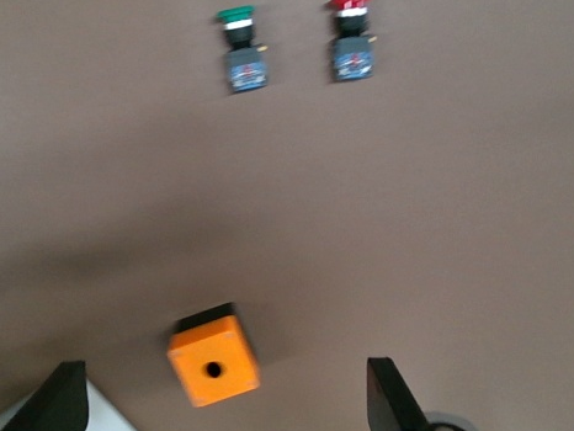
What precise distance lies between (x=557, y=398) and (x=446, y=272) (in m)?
0.249

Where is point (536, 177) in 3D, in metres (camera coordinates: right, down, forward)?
(0.280, -0.043, 0.548)

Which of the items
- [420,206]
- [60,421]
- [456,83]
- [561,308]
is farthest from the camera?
[561,308]

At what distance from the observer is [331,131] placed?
1.677ft

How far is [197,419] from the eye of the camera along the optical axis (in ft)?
2.016

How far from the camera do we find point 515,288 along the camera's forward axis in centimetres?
59.2

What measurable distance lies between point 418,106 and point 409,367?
1.066 ft

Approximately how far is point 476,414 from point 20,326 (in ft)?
1.924

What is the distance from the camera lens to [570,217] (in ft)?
1.863

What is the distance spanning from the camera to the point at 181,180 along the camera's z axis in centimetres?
51.4

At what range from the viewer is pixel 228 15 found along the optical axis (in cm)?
43.8

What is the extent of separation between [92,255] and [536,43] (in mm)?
531

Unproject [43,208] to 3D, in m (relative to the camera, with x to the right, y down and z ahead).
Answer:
(-0.269, -0.008, 0.510)

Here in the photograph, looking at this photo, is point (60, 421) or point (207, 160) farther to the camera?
point (207, 160)

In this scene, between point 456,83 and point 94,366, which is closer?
point 456,83

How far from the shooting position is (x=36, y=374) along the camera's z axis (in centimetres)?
57.2

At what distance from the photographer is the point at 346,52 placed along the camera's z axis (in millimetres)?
460

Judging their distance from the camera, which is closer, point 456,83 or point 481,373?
point 456,83

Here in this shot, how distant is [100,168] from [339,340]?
0.347 metres

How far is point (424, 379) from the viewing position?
0.624m

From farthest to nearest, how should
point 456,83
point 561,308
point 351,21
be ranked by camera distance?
point 561,308, point 456,83, point 351,21

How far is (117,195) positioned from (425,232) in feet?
1.147

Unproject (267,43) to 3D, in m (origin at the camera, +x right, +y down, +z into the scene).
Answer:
(-0.020, -0.175, 0.476)
